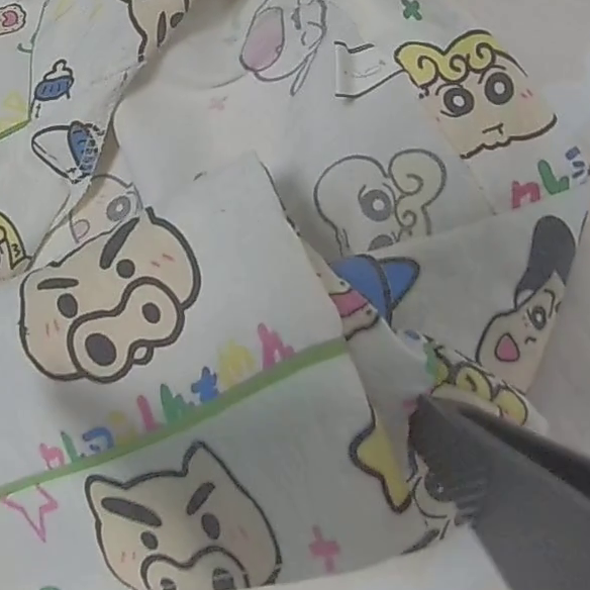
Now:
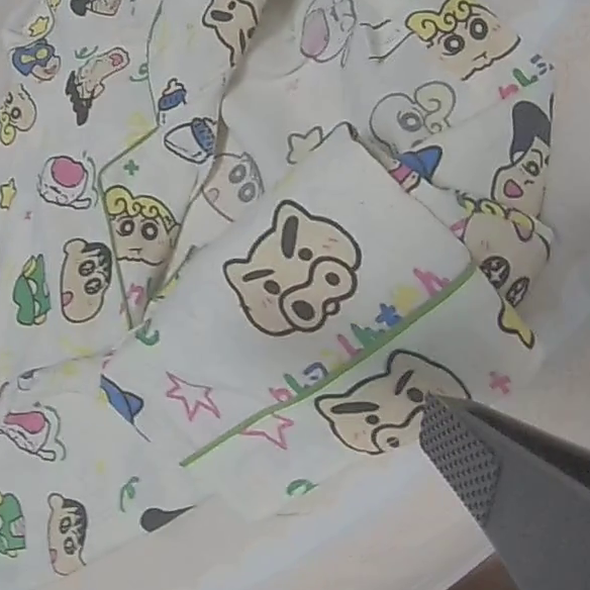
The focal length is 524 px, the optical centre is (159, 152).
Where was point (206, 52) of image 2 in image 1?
[111, 33]
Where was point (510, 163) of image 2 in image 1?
[512, 307]
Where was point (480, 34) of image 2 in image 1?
[500, 97]
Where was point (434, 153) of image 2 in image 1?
[407, 269]
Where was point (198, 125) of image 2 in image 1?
[78, 132]
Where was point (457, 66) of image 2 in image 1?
[457, 134]
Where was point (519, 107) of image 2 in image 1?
[543, 225]
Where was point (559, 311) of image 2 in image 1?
hidden
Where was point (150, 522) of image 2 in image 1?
out of view
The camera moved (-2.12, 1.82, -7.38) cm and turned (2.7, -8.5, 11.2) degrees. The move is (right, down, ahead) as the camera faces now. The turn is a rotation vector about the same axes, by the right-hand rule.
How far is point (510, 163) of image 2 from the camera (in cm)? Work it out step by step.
Match in image 1: (512, 307)
Lens distortion: too large to triangulate
Depth ≈ 16.2 cm
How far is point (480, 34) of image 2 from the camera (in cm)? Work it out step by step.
Match in image 1: (500, 97)
Lens distortion: too large to triangulate
Depth ≈ 19.0 cm
